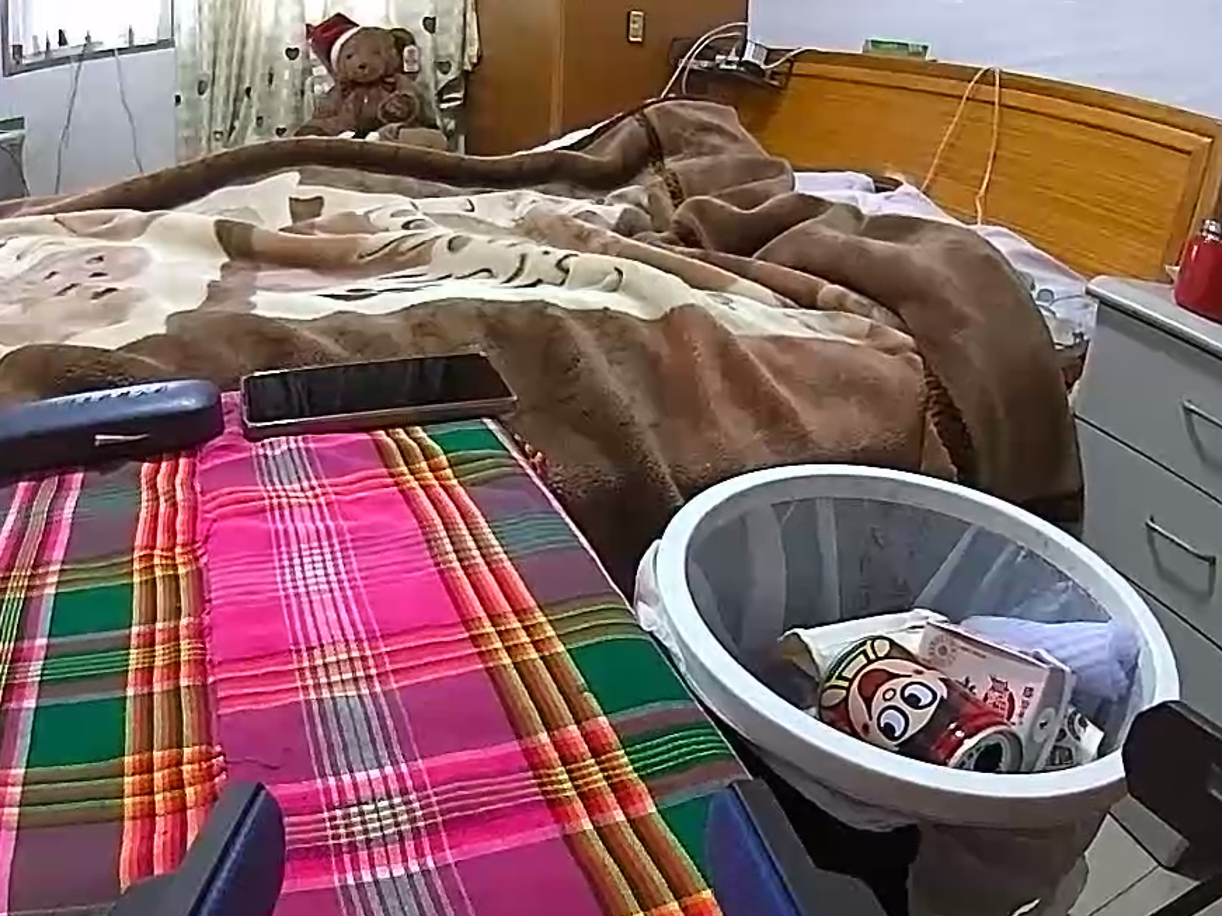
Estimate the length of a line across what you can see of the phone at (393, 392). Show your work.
Real size ≈ 15.3 cm
Edge pixels: (243, 406), (504, 383)
Size in pixels = √((504 − 243)² + (406 − 383)²) = 262 px
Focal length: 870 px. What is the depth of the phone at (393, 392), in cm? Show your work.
Distance = focal length × real size / size in pixels = 870 × 15.3 / 262 = 50.8 cm
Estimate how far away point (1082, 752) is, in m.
0.310
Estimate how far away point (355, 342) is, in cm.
68.1
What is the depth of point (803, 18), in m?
1.652
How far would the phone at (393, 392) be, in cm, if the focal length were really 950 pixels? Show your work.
Distance = focal length × real size / size in pixels = 950 × 15.3 / 262 = 55.5 cm
